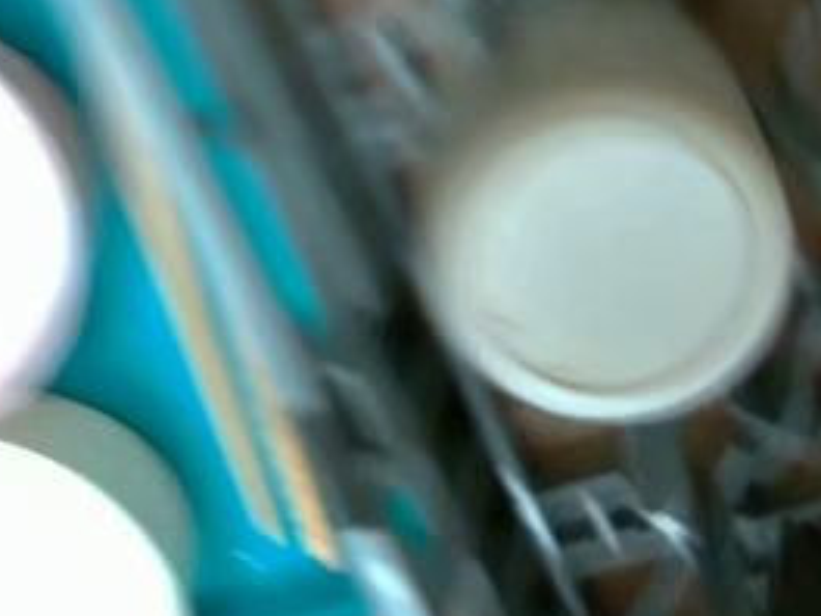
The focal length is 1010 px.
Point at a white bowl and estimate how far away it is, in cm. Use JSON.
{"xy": [607, 259], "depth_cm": 15.9}
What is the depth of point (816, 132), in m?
0.25
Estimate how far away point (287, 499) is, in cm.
31.8
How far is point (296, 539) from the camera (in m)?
0.32
